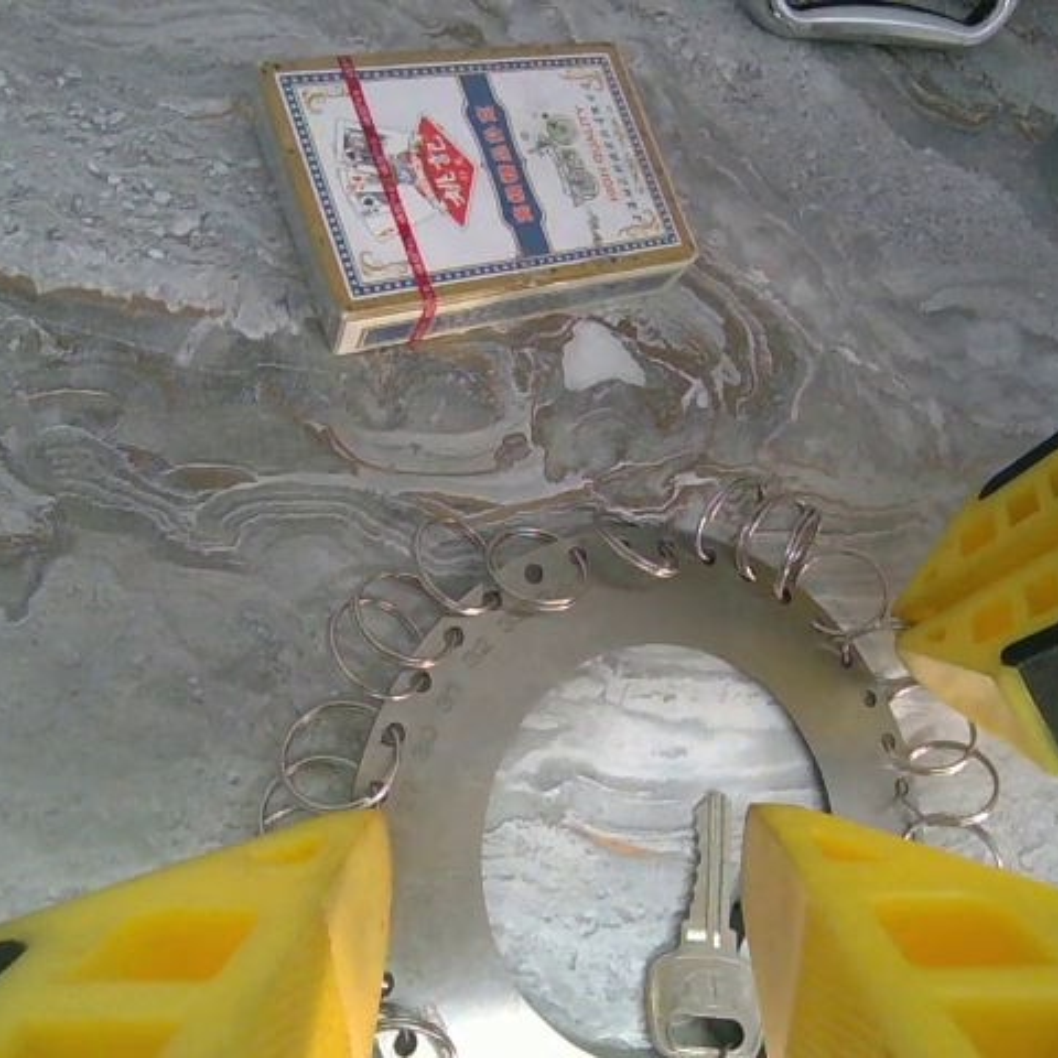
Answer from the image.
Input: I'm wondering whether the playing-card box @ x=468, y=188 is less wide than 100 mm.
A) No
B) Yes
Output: B)
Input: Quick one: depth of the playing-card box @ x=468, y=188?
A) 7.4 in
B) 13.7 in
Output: A)
